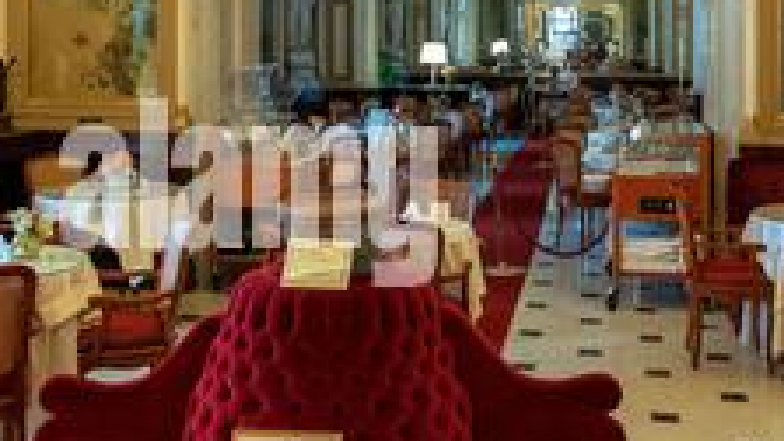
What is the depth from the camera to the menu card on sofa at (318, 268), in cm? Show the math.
Edge pixels: (281, 264), (353, 264)
Physical span across the line of sight ≈ 20.3 cm
Span in pixels = 353 - 281 = 72 px
Focal length ≈ 1500 px
Distance from the camera = focal length · physical span / span in pixels = 1500 · 20.3 / 72 = 422.9 cm
